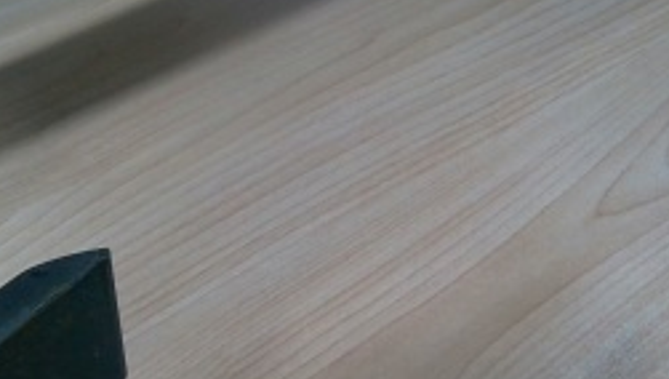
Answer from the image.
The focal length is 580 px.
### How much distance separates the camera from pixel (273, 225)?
Roughly 16.8 cm

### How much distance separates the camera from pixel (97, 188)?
Roughly 18.8 cm

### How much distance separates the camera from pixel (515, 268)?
Roughly 14.6 cm

